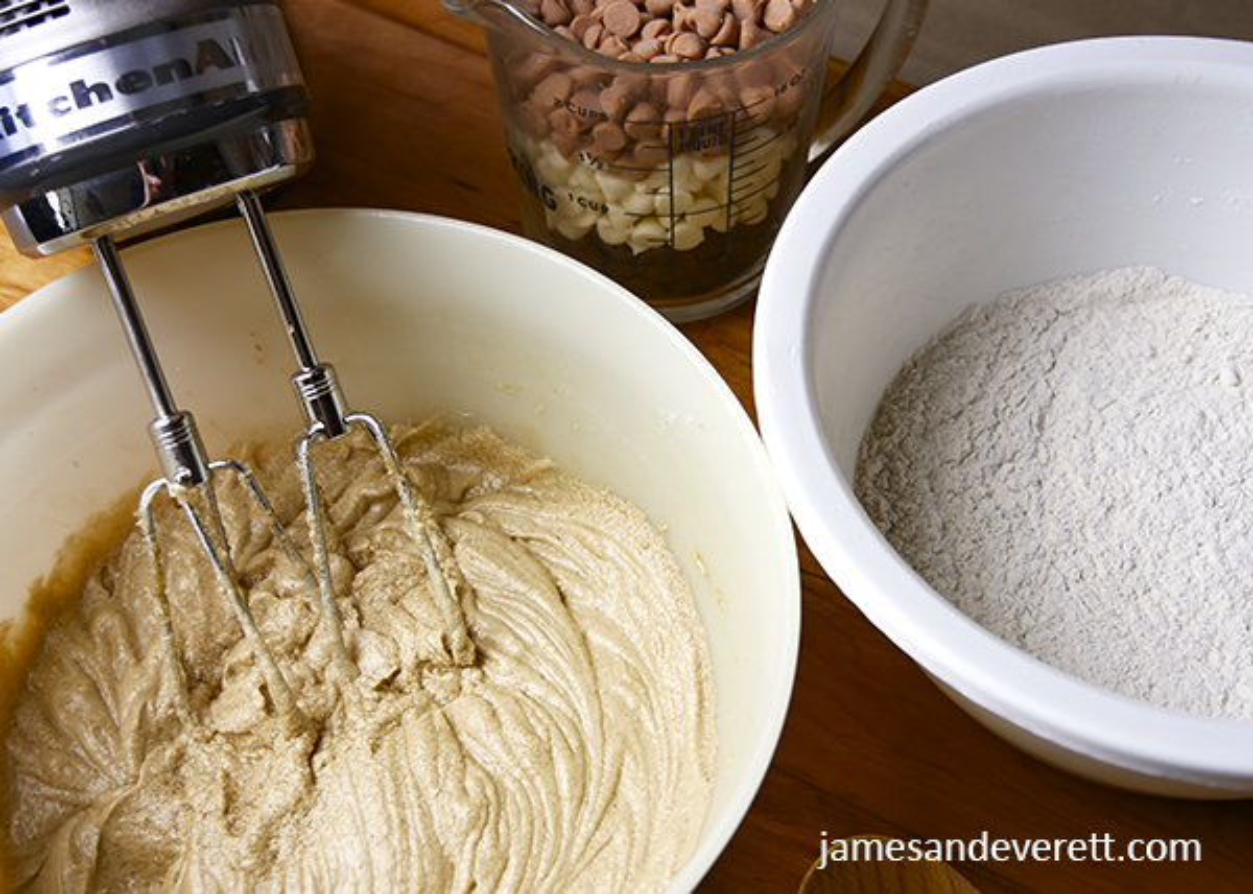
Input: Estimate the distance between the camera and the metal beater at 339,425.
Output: I'd say 0.397 metres.
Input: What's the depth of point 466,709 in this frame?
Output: Depth: 0.415 metres.
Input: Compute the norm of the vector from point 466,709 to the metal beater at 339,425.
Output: About 0.092 metres, straight-line.
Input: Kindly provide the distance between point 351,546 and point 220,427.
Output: Best guess: 0.057 metres.
